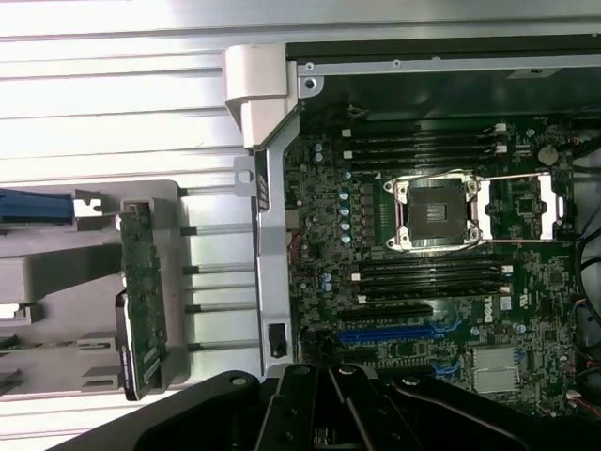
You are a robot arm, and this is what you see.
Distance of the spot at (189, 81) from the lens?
about 37.4 cm
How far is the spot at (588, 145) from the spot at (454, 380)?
about 27.8 cm
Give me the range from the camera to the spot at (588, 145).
about 37.8 cm
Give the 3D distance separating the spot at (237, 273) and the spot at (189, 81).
about 20.2 cm
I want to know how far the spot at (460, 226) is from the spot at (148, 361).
about 31.5 cm
